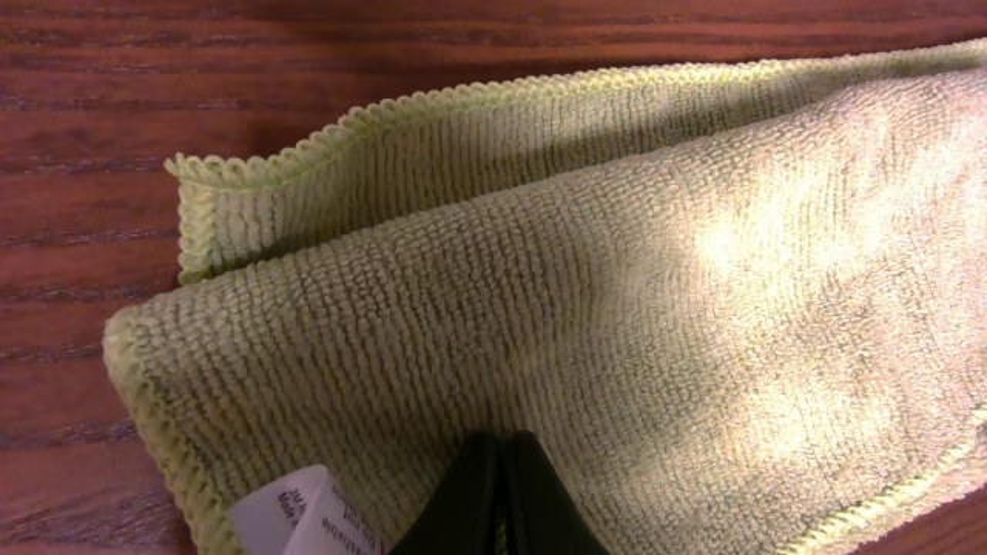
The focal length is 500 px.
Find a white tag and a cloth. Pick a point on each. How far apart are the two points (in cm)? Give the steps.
White tag: at (296, 518), depth ≈ 8.0 cm
Cloth: at (642, 261), depth ≈ 9.7 cm
Offset across the image ≈ 7.3 cm
Depth offset = 9.7 - 8.0 = 1.7 cm
Distance = sqrt(offset across the image^2 + depth offset^2) = sqrt(7.3^2 + 1.7^2) = 7.5 cm
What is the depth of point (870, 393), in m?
0.111
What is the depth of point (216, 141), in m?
0.092
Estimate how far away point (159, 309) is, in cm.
7.5
